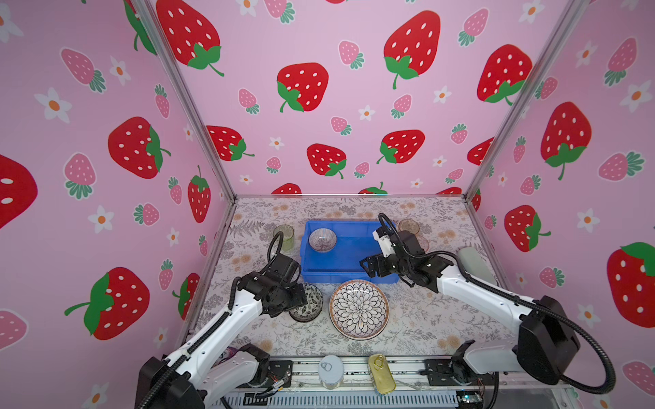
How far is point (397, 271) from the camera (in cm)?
71.4
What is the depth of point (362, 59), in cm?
82.2
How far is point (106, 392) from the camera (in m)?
0.59
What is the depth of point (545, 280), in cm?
81.6
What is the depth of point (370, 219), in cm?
116.3
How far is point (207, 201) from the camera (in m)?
1.07
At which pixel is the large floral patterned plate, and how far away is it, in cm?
(359, 309), 86.6 cm
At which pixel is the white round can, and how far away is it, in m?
(331, 367), 0.717 m
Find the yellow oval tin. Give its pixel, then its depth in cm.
(383, 377), 71.1 cm
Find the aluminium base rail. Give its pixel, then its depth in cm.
(282, 384), 72.9 cm
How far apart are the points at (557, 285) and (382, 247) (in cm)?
55.7
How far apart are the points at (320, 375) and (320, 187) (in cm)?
80.1
